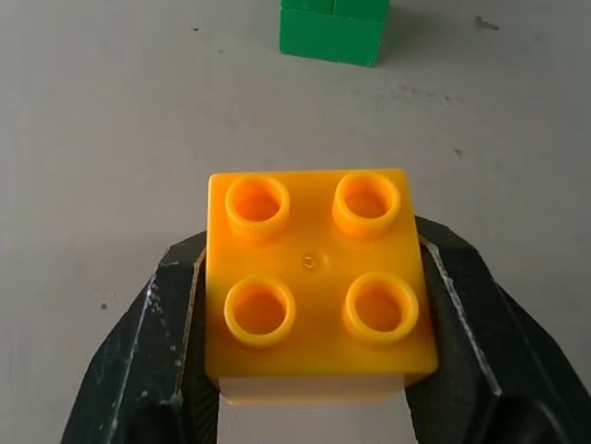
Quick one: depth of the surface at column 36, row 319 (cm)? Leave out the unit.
12.7
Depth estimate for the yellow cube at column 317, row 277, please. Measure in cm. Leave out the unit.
7.7
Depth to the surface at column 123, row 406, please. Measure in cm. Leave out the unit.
5.8
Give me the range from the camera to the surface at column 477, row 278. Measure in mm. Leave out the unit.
75
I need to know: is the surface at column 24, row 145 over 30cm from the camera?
No.
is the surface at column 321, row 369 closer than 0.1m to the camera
Yes.
